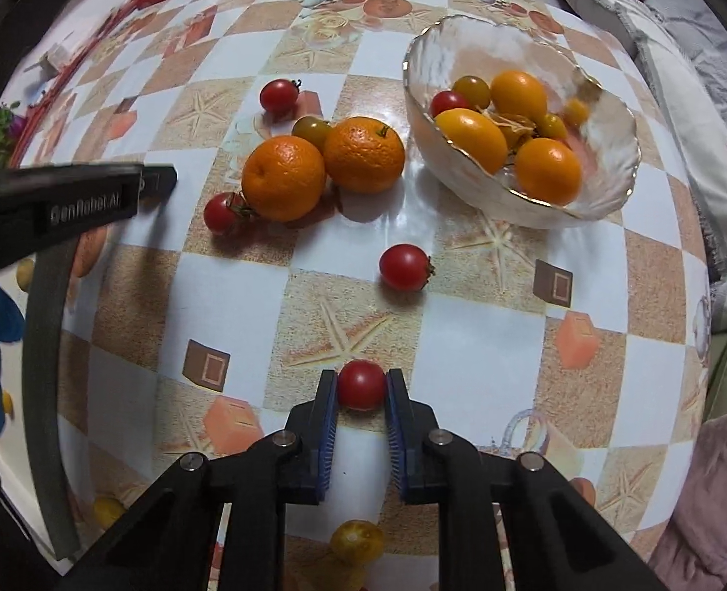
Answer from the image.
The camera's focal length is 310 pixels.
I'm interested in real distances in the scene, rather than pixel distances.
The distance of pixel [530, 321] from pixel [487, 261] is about 3.6 centimeters.
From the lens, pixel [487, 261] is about 13.6 centimeters away.
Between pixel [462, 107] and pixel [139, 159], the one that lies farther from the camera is pixel [139, 159].
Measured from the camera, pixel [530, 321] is 13.0 centimeters away.
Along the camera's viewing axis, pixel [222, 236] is 14.1 centimeters out.
